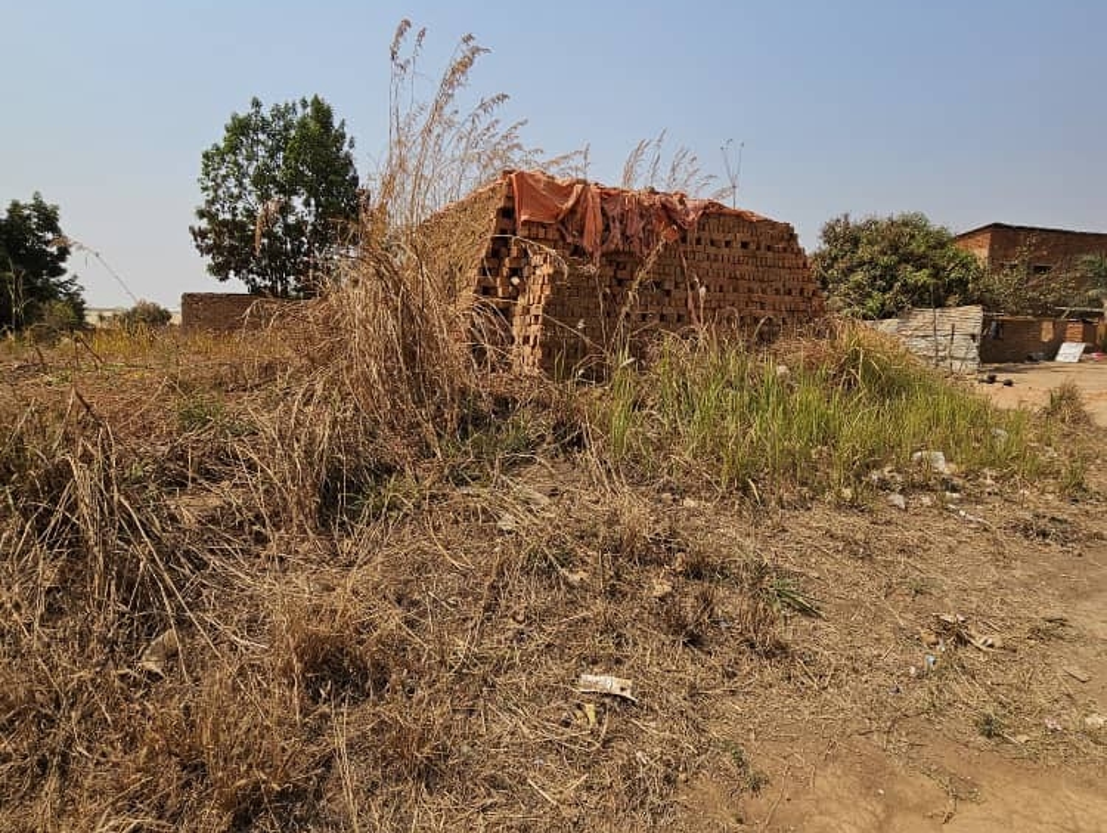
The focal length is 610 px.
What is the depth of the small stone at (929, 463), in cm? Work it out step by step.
Opposite edges: (912, 454), (951, 470)
True size: about 29.8 cm
Apparent size = sqrt((951 - 912)^2 + (470 - 454)^2) = 42 px
Depth = focal length * true size / apparent size = 610 * 29.8 / 42 = 432.8 cm
